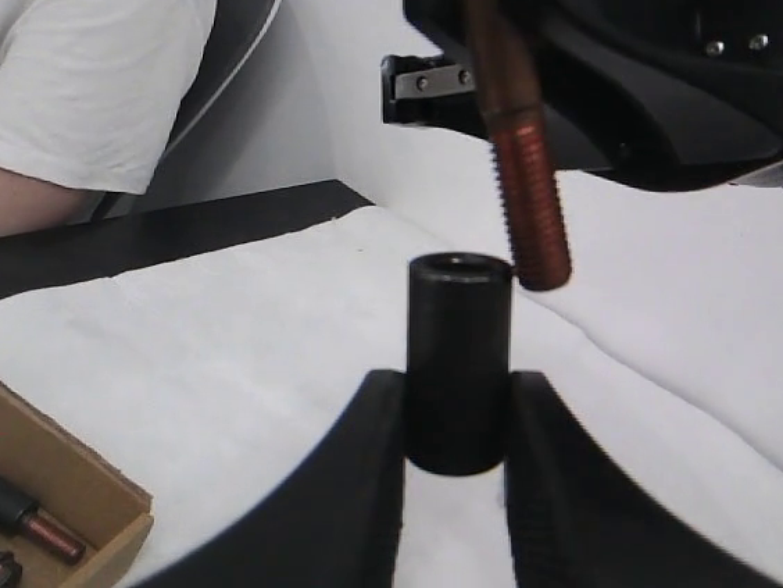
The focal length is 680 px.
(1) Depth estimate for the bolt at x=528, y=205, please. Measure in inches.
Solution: 4.1 inches.
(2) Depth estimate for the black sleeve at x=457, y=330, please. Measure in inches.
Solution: 4.2 inches.
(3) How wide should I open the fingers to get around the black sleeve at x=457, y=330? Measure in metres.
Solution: 0.016 metres.
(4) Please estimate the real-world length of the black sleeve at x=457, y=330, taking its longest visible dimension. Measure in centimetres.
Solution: 3.5 centimetres.
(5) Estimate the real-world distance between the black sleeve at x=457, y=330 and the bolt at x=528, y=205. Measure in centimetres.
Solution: 2.2 centimetres.
